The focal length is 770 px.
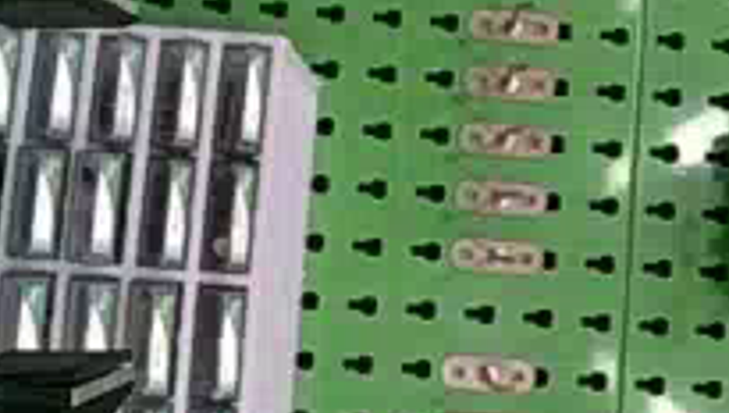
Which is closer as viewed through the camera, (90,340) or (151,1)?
(90,340)

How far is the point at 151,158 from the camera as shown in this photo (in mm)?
593

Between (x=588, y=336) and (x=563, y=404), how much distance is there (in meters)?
0.068

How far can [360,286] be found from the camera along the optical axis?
73.9 centimetres

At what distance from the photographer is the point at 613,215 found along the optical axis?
72.6cm

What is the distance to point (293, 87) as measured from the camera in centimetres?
64.4

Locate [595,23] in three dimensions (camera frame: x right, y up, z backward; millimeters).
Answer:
(227, 179, -726)

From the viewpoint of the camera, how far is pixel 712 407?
2.292 ft

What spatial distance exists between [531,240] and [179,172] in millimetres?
331

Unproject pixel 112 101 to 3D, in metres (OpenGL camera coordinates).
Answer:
(-0.185, 0.079, -0.597)

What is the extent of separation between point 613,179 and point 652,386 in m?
0.207

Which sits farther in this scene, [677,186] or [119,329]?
[677,186]

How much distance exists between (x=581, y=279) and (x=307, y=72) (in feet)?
1.046

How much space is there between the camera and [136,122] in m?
0.592

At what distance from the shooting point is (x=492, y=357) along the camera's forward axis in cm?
72.3

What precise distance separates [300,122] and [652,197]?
337 millimetres

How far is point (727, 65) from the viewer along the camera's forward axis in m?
0.707

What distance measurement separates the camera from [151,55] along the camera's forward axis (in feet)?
1.940

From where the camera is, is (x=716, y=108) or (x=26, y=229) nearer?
(x=26, y=229)

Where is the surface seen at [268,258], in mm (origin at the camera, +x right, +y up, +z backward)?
(-71, -40, -609)

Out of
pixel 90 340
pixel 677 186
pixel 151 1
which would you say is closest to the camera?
pixel 90 340

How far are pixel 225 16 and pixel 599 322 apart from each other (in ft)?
1.562

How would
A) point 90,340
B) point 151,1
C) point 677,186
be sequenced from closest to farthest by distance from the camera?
point 90,340, point 677,186, point 151,1
